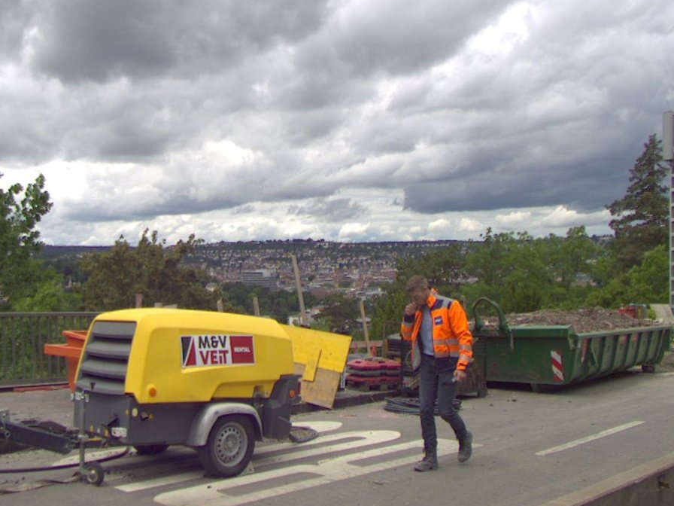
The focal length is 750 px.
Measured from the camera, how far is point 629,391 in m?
13.1

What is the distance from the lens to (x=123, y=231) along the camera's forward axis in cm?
2037

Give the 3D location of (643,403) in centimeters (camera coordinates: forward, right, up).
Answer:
(1145, 422, -207)

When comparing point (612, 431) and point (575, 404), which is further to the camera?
point (575, 404)

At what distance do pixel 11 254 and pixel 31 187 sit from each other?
1499mm

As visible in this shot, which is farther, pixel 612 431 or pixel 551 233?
pixel 551 233

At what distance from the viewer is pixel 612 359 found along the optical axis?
14.4 m

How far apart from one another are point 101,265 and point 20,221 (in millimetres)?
3969

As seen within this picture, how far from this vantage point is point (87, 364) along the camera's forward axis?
245 inches

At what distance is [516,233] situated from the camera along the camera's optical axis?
69.7m

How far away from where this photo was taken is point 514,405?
1099cm

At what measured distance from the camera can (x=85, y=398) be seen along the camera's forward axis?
582cm

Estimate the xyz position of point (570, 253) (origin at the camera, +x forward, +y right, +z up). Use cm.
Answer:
(7294, 2054, -15)

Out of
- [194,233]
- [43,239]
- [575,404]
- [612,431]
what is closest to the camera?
[612,431]

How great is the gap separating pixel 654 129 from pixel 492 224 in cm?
1874

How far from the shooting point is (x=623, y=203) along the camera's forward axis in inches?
2113

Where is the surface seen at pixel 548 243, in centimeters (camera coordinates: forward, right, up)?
(7295, 1862, 71)

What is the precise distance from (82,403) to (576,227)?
74027 millimetres

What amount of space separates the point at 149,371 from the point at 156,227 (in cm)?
1473

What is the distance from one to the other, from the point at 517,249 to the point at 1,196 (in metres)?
57.2

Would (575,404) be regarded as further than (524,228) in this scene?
No

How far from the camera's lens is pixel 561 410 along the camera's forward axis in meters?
10.6

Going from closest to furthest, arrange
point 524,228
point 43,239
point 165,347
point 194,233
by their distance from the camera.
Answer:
point 165,347 < point 43,239 < point 194,233 < point 524,228
